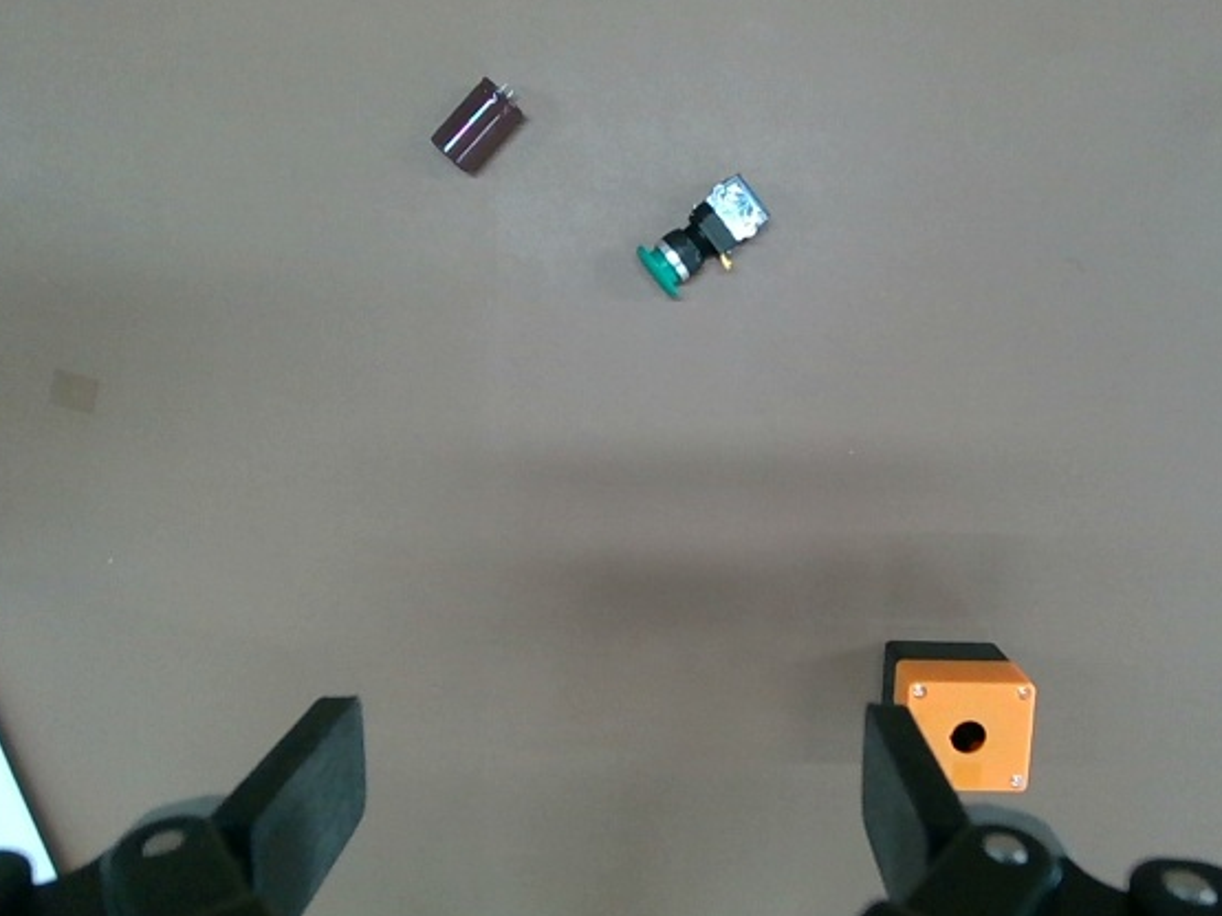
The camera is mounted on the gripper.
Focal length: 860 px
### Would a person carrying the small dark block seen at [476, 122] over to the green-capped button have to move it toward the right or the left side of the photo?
right

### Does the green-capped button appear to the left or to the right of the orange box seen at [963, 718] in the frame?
left

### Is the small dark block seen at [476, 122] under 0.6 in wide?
no

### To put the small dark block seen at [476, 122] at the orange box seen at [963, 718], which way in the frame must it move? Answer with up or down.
down

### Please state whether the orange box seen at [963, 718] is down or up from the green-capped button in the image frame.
down

